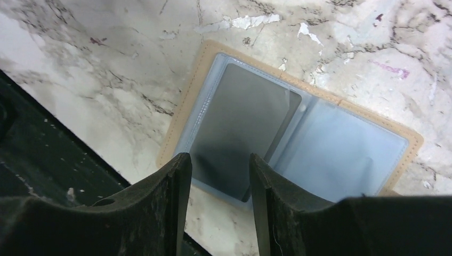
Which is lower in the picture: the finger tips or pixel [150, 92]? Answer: The finger tips
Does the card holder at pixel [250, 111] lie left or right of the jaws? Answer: Right
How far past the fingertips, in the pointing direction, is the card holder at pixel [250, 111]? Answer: 3.4 cm
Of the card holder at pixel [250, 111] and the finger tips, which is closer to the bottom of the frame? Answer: The finger tips
